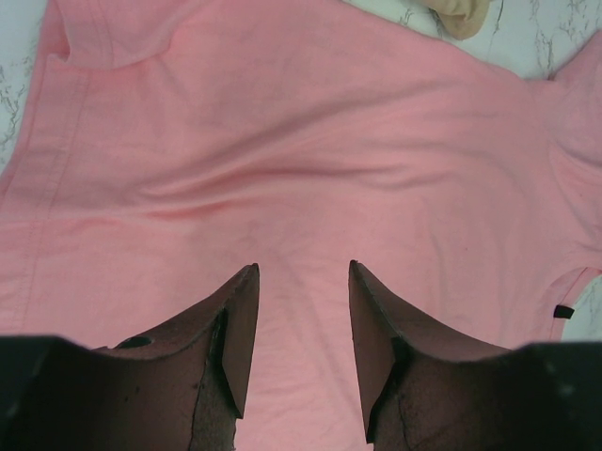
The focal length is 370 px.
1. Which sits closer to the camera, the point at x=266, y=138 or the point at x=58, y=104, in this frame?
The point at x=58, y=104
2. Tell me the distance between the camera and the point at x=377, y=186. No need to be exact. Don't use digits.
Thirteen inches
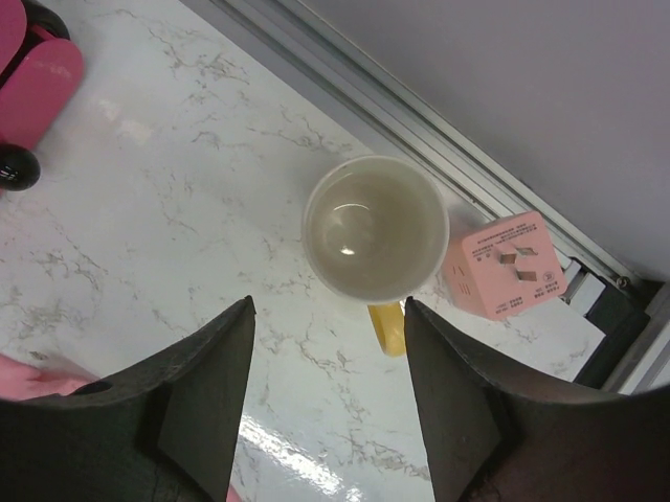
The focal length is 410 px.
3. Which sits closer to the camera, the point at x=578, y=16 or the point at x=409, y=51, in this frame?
The point at x=578, y=16
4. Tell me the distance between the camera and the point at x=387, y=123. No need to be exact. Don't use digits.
Fourteen inches
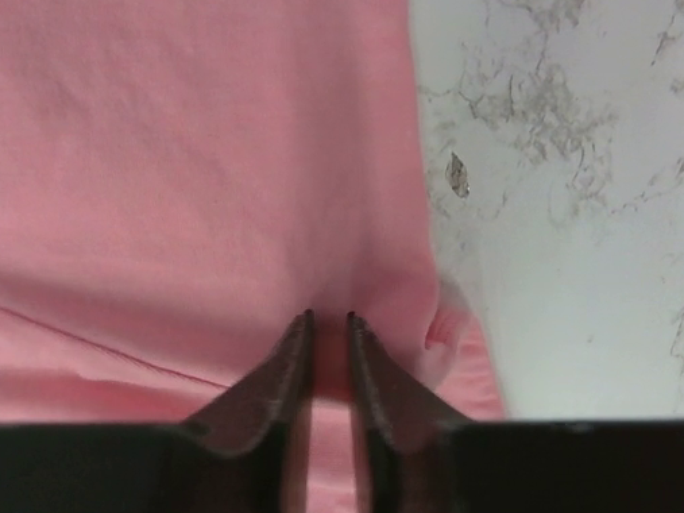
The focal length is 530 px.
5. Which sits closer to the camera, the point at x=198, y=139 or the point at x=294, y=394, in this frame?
The point at x=294, y=394
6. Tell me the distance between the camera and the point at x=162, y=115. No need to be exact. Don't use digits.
Five inches
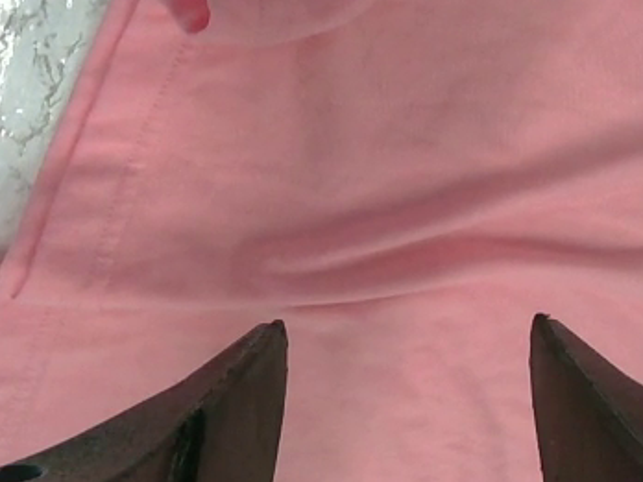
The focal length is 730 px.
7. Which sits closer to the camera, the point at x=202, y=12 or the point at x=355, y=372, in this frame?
The point at x=202, y=12
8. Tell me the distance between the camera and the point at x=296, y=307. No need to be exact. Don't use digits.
Eleven inches
